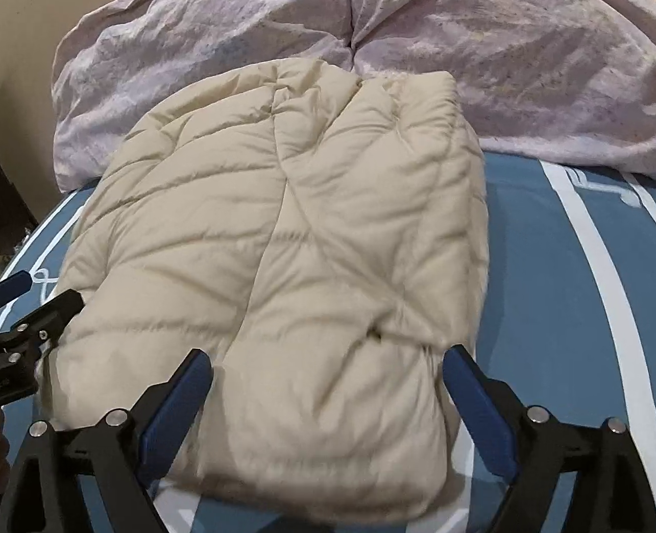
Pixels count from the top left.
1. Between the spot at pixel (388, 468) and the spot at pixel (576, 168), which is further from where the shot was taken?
The more distant is the spot at pixel (576, 168).
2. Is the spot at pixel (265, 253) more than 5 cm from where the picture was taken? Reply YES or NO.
YES.
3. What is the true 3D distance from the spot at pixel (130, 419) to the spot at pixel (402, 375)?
7.9 cm
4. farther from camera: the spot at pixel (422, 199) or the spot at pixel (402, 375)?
It would be the spot at pixel (422, 199).
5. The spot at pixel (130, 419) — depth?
Looks like 6.2 cm.
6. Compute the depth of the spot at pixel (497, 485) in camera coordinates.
About 10.5 cm.
